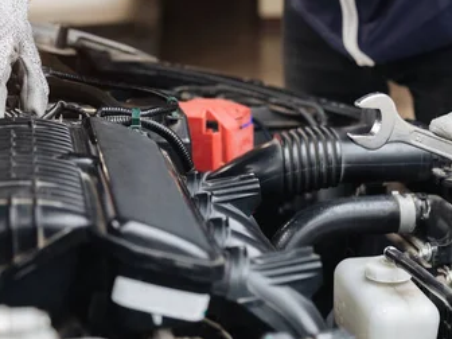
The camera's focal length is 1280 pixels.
- The dark trousers or the radiator hose at pixel (324, 162): which one is nearer the camera?
- the radiator hose
- How wide does the hand have to open to take the radiator hose at pixel (324, 162)?
- 0.2 feet
- Let me know the depth of the open-end wrench at pixel (416, 136).
- 4.7 feet
